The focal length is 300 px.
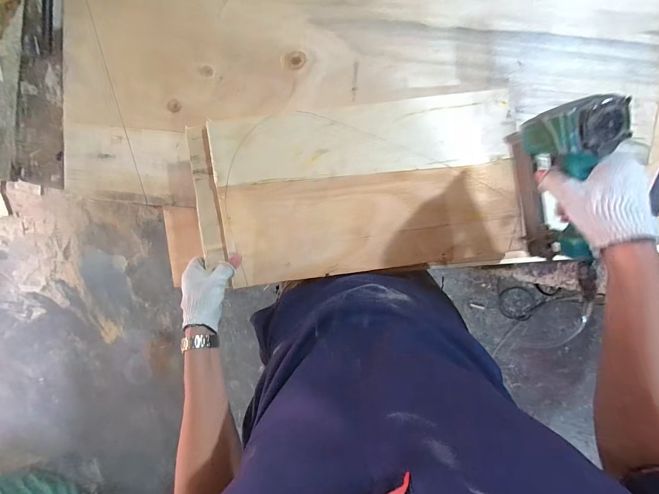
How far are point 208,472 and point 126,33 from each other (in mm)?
728

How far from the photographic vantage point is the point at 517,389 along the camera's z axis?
1.360 m

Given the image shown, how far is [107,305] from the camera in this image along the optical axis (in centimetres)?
136.2

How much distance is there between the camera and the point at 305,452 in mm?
234

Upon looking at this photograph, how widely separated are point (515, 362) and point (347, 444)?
54.98 inches

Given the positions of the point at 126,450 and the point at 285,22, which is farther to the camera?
the point at 126,450

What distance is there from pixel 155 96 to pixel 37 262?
50.55 inches

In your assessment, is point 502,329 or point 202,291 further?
point 502,329

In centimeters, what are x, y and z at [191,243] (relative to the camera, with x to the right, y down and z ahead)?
(-28.1, -0.7, 60.4)

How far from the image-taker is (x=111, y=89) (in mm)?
550

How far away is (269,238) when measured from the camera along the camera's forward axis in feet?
1.712

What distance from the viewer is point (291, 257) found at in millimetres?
525

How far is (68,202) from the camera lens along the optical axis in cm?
124.6

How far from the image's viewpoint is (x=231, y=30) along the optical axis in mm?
542

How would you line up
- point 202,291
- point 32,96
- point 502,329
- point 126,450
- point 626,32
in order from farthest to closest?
point 126,450
point 502,329
point 32,96
point 626,32
point 202,291

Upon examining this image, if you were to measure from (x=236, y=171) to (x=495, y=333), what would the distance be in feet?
4.267

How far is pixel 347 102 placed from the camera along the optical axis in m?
0.547

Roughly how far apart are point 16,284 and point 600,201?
1.985m

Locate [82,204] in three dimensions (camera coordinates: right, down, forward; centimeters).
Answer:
(-106.4, -18.3, 127.4)

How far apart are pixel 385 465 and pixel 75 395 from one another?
74.78 inches

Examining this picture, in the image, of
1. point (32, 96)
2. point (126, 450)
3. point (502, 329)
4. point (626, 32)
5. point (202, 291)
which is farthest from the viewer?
point (126, 450)

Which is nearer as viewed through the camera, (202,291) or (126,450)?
(202,291)

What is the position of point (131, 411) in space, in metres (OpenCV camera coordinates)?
(-0.982, 0.814, 1.466)
